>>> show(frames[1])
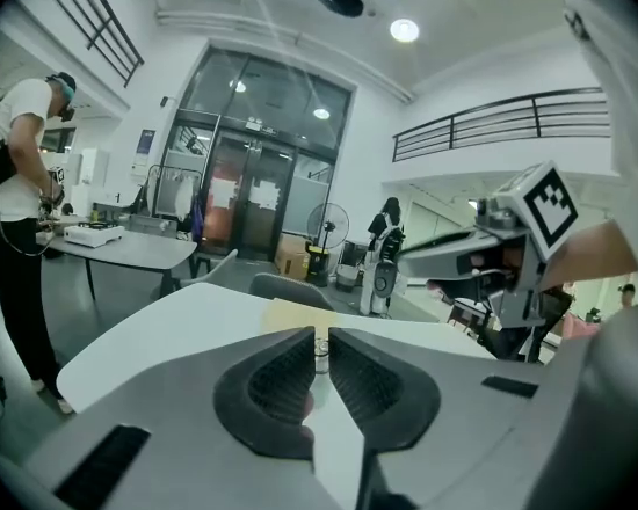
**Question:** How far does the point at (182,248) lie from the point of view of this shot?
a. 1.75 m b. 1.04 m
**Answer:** b.

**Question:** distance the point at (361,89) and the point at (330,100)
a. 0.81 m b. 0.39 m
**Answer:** a.

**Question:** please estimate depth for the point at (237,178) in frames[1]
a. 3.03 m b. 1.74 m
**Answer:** a.

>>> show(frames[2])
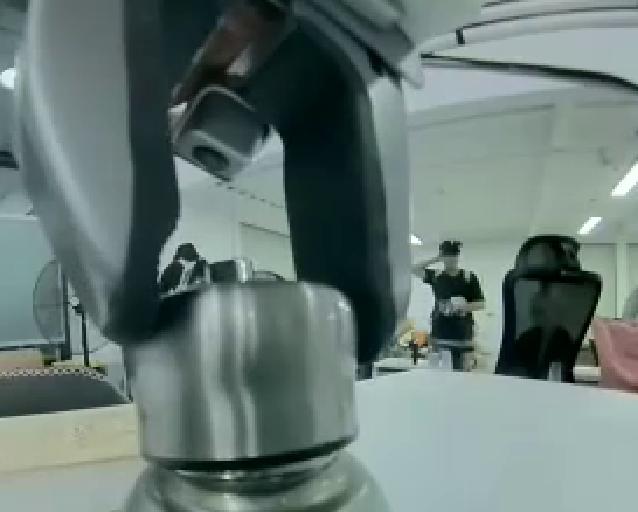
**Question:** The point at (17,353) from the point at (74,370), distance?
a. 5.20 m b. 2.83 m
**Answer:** b.

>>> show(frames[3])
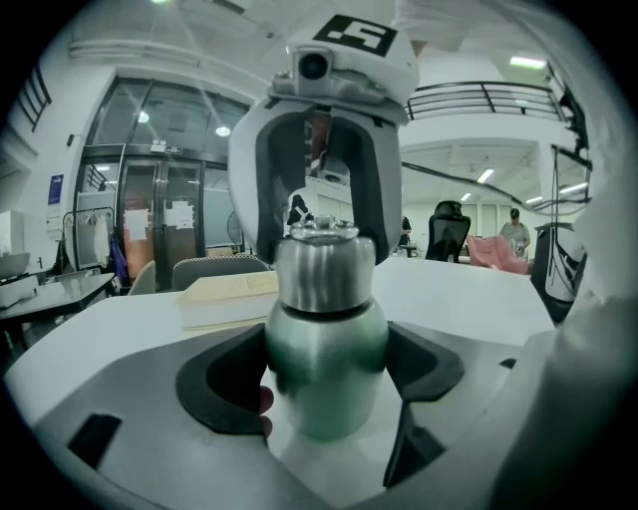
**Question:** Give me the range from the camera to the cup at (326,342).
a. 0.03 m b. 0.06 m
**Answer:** b.

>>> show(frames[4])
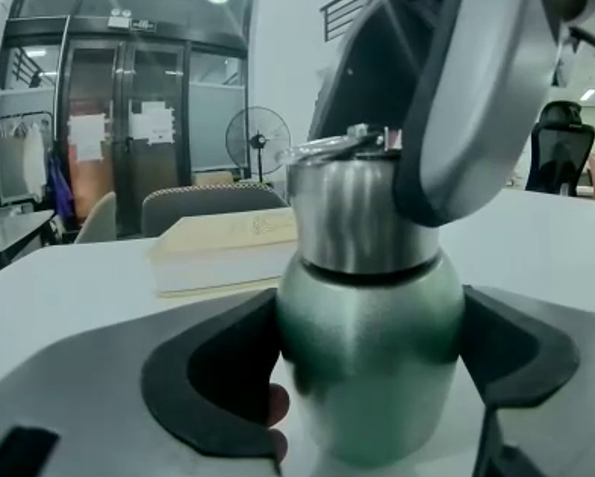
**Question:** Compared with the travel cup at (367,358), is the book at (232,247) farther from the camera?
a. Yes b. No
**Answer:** a.

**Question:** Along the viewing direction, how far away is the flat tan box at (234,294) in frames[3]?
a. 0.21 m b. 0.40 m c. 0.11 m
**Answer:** a.

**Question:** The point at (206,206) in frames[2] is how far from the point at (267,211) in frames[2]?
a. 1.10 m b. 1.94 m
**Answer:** a.

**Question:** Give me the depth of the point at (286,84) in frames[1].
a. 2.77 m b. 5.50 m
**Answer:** a.

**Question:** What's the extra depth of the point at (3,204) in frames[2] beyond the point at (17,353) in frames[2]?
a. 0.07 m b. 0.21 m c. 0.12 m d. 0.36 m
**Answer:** d.

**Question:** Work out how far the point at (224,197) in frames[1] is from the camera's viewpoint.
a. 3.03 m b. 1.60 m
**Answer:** a.

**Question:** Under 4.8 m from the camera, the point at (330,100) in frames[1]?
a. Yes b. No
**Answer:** a.

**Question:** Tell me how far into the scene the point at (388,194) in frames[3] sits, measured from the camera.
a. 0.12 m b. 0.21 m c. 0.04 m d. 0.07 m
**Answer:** d.

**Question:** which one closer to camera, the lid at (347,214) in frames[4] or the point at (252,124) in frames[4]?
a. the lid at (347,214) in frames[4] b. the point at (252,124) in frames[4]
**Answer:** a.

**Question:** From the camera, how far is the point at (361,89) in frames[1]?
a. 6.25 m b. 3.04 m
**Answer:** b.

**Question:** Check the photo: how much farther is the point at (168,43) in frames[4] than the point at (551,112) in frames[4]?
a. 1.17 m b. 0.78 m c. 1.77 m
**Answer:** c.

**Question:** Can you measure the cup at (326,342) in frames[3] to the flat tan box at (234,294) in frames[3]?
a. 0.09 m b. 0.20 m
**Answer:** b.

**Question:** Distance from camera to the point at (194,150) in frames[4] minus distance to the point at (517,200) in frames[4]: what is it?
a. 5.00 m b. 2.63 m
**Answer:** b.

